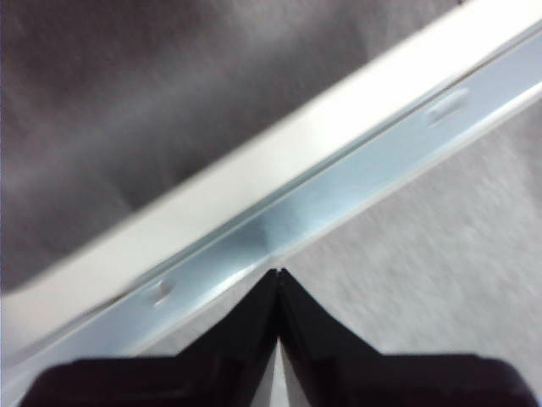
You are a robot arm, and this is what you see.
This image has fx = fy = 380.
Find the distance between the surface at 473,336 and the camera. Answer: Estimated at 24.7 centimetres.
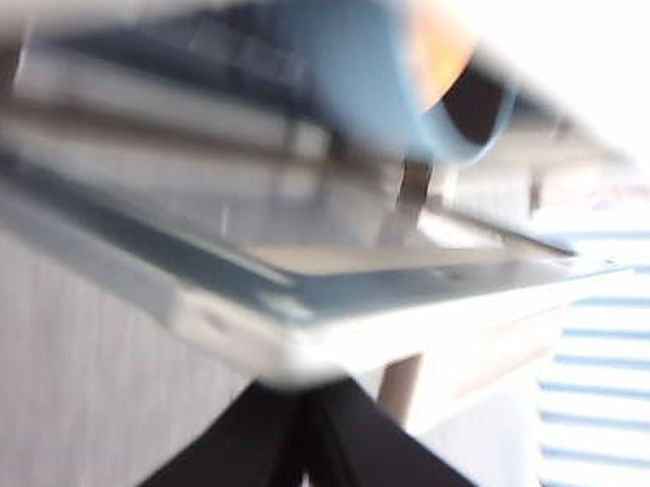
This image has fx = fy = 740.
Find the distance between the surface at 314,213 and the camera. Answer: Estimated at 46.5 centimetres.
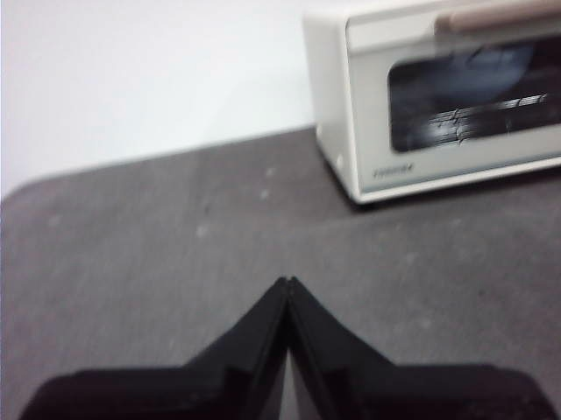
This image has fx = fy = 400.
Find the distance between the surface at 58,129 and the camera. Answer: Estimated at 67.3 centimetres.
